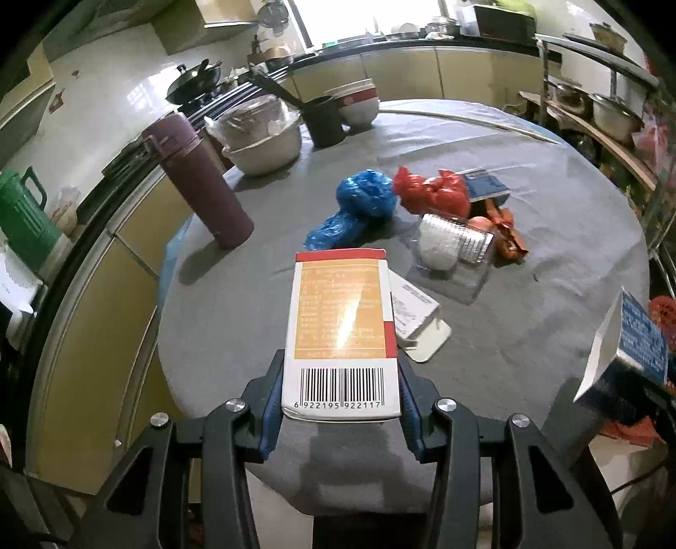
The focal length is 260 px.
For this image, is the camera closer to the point at (x=530, y=351) or not, when compared with the purple flask at (x=199, y=186)? True or false? -> true
Which sits further from the lens, the round grey table at (x=549, y=237) or the point at (x=296, y=82)? -> point at (x=296, y=82)
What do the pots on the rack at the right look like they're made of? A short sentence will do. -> They look like they're made of shiny metal.
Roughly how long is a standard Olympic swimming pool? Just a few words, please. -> 50 metres
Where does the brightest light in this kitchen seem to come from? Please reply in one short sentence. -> It seems to come from the window at the back, which looks washed out.
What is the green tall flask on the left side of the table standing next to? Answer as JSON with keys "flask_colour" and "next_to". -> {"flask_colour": "purple, not green", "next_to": "a pale bowl with clear plastic in it"}
Which of the blue bag at (x=359, y=207) or the red bag at (x=435, y=192) is the shorter distance from the camera? -> red bag
Can you see whether the white flat box at (x=412, y=308) or the dark cup at (x=323, y=120) is farther from the camera? -> dark cup
